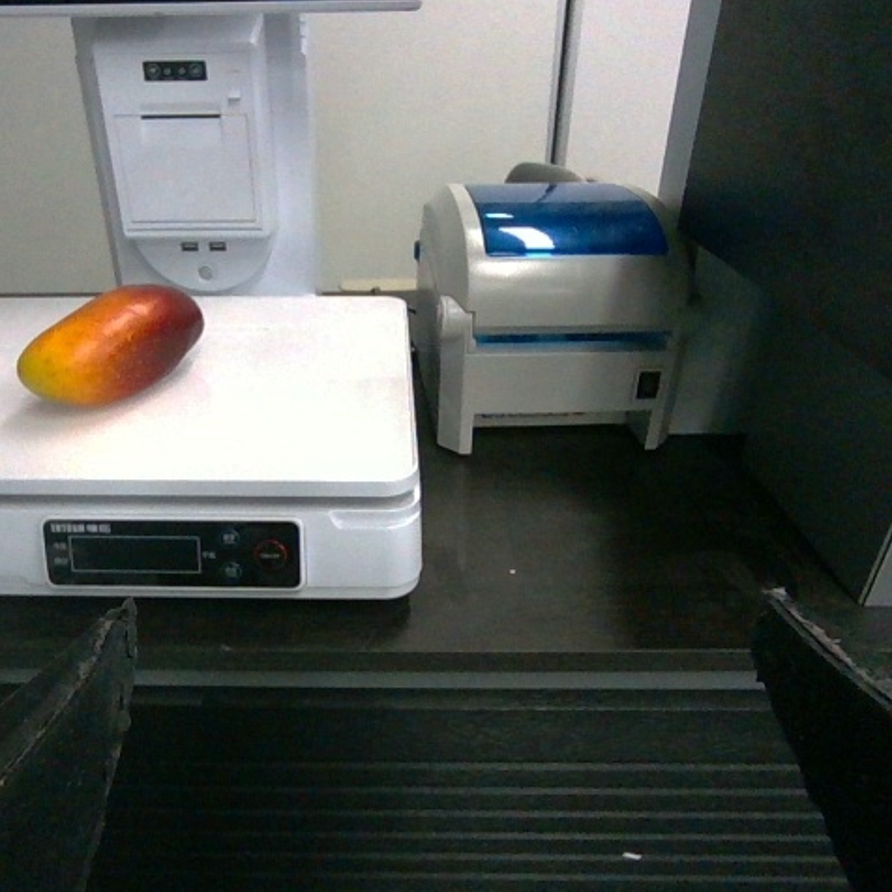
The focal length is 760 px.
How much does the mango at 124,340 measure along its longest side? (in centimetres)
11.0 centimeters

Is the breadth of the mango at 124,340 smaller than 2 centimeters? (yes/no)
no

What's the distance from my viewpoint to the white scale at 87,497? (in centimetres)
38.1 centimeters

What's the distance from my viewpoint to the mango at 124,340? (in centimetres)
42.6 centimeters

